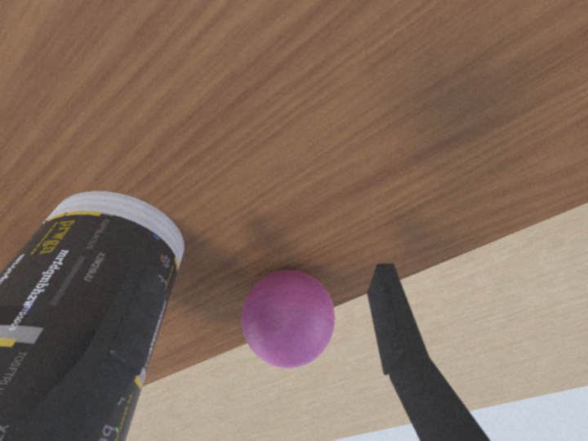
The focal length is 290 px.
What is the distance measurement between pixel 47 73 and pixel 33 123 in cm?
2.5

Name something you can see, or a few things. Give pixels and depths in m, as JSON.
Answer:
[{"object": "bottle", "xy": [76, 297], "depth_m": 0.106}, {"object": "ball", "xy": [288, 318], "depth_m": 0.153}]

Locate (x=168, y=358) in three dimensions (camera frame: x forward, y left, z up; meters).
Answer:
(0.276, 0.118, -0.130)

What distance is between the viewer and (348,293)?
21.7 cm

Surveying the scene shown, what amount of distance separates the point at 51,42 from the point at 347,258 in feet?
0.563

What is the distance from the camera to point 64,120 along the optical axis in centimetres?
12.1

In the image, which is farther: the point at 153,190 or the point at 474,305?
the point at 474,305

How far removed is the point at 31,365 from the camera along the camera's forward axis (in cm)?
8.8

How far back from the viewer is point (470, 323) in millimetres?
1956

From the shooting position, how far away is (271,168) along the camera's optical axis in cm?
14.1

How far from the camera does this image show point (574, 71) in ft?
0.385

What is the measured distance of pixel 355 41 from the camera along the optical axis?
10.7 centimetres

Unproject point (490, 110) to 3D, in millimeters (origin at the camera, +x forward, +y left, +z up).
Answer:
(127, -85, 47)

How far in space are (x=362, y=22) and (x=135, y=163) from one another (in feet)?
0.366

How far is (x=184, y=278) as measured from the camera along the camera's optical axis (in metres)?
0.195

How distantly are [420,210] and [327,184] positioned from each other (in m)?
0.057
